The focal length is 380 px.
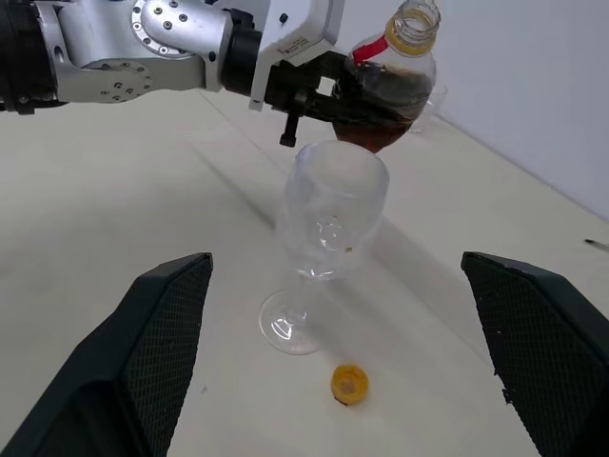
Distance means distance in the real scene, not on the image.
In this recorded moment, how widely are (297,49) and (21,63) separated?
178 millimetres

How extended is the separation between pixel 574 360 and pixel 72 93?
31.3 cm

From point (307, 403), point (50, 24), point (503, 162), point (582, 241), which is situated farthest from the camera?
point (503, 162)

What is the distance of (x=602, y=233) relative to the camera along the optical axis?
54.6 cm

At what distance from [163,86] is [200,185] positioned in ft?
0.592

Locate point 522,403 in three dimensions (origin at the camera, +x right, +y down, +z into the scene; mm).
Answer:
(47, 36, 77)

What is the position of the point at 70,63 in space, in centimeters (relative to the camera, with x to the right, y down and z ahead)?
(-15.2, -11.0, 24.6)

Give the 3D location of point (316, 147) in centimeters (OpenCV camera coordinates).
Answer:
(1.0, -5.0, 23.0)

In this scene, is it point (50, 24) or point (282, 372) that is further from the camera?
point (282, 372)

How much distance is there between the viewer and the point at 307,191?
215 mm

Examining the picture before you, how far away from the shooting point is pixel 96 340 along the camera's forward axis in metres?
0.063

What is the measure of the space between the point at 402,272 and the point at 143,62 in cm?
31.6

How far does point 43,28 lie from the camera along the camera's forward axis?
0.237 metres

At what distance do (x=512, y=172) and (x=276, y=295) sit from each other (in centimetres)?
49.2

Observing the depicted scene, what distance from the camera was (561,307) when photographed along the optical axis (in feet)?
0.223

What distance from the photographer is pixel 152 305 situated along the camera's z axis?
0.069m

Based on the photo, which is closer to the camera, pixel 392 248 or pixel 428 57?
pixel 428 57

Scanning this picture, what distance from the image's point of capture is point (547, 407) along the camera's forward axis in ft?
0.229

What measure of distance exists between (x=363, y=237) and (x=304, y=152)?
6.4 centimetres

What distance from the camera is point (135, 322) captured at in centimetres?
6.6

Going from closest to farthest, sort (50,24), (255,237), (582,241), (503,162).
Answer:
(50,24) → (255,237) → (582,241) → (503,162)

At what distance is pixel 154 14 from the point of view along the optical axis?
0.245 meters

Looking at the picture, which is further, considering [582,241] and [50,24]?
[582,241]
